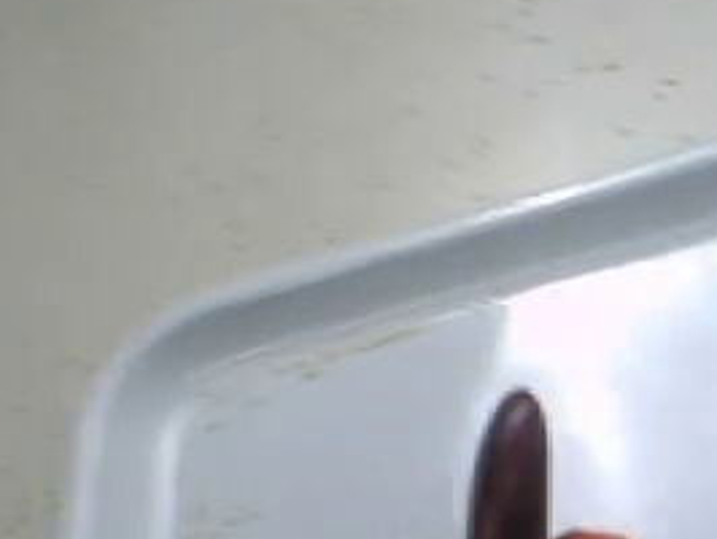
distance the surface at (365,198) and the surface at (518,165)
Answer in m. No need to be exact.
0.04 m
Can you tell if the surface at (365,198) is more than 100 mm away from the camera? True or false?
true
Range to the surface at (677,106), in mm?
294 mm
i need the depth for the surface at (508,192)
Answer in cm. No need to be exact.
30 cm
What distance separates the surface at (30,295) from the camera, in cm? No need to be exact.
34 cm
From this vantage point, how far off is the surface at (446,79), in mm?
328 mm
